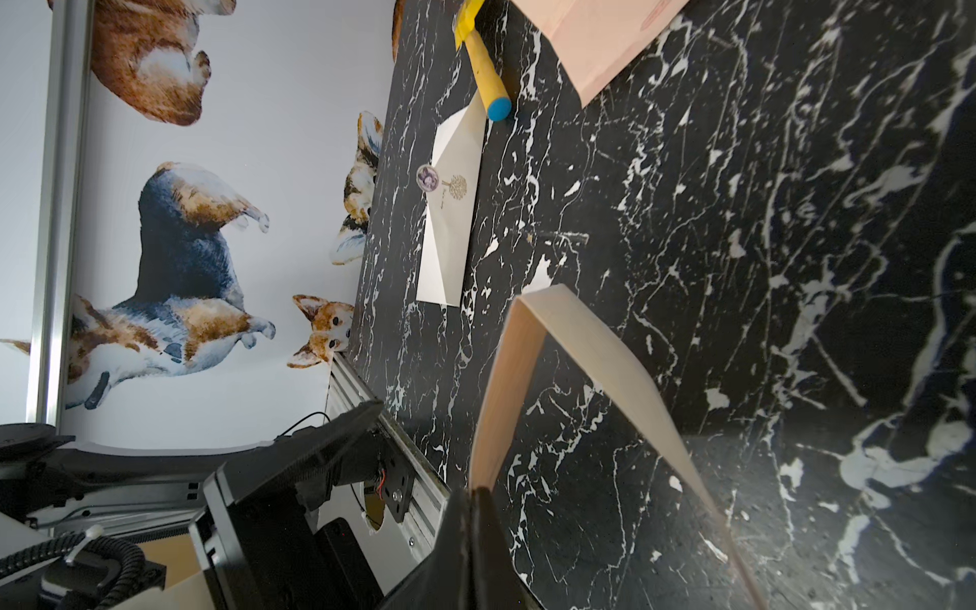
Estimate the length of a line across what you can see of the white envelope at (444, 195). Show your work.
True size: about 5.3 cm
Opposite edges: (426, 193), (475, 200)
Size in the image = sqrt((475 - 426)^2 + (200 - 193)^2) = 49 px
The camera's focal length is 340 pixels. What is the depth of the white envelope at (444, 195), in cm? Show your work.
Depth = focal length * true size / size in the image = 340 * 5.3 / 49 = 36.8 cm
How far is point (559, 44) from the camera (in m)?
0.30
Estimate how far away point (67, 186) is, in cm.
46.8
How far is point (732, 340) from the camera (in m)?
0.18
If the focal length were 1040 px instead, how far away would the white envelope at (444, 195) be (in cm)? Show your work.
Depth = focal length * true size / size in the image = 1040 * 5.3 / 49 = 112.5 cm
